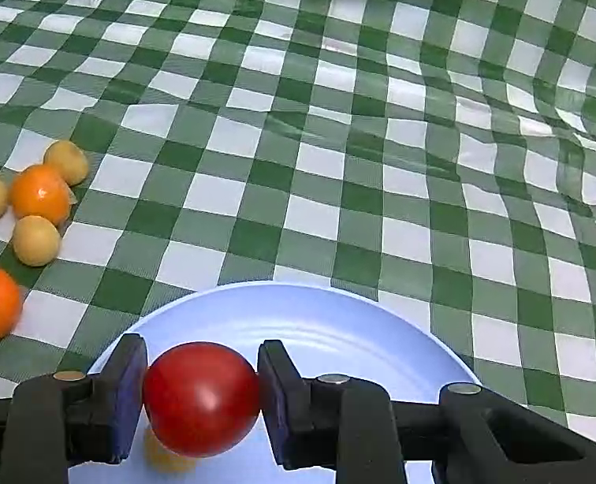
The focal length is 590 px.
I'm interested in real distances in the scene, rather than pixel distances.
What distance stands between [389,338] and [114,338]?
0.139m

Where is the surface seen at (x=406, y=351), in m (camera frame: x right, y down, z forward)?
(0.057, 0.056, 0.297)

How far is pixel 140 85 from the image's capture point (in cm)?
42.8

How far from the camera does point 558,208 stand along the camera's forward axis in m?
0.440

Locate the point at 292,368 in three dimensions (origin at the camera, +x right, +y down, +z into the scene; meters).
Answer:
(-0.001, 0.026, 0.121)

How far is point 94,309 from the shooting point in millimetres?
293

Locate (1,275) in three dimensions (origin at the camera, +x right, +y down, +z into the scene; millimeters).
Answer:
(-143, 18, 261)

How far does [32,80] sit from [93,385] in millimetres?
376

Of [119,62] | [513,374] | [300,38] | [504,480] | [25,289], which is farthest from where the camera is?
[300,38]

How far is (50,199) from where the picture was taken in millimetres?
312

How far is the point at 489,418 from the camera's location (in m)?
0.089

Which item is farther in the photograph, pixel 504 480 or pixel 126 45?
pixel 126 45

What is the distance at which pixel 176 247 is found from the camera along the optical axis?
0.334 m

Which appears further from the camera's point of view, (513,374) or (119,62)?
(119,62)

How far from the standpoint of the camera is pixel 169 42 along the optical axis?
0.483 metres

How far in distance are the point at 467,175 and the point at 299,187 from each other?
0.140 meters

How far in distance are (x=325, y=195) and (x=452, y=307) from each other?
4.39 inches

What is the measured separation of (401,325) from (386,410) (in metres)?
0.213

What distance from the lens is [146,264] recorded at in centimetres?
32.1

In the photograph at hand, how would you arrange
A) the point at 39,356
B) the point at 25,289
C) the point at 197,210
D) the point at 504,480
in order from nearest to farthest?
the point at 504,480 → the point at 39,356 → the point at 25,289 → the point at 197,210

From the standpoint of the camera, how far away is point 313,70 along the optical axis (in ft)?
1.609

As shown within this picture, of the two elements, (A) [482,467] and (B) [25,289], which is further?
(B) [25,289]

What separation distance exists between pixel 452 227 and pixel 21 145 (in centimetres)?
29.7
